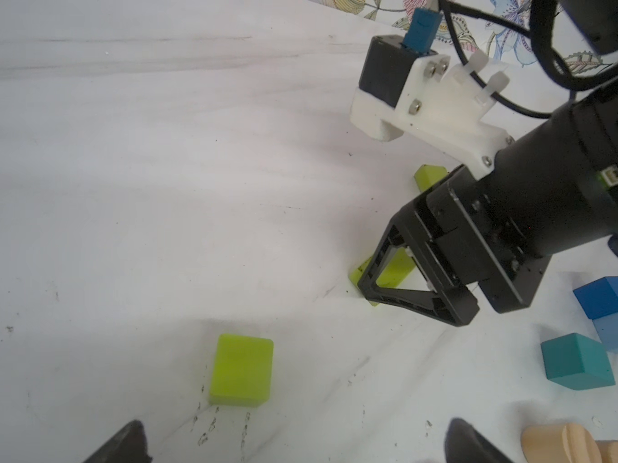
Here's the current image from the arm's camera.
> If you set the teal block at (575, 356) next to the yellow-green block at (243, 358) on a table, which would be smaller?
the yellow-green block
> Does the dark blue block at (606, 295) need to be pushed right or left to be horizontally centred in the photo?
left
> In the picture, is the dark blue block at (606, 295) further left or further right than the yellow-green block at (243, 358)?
right
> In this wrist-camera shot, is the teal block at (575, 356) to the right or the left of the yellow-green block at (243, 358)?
right
